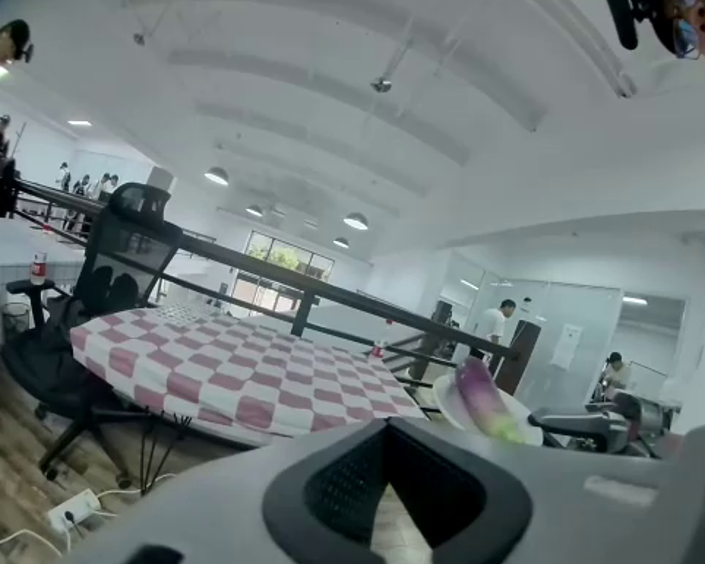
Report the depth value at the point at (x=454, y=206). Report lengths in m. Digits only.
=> 3.43
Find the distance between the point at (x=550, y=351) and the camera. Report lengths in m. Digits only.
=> 2.67
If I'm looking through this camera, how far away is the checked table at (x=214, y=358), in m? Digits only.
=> 0.59
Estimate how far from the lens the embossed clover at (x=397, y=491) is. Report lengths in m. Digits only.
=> Not in the image.
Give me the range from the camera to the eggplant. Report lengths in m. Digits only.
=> 0.20
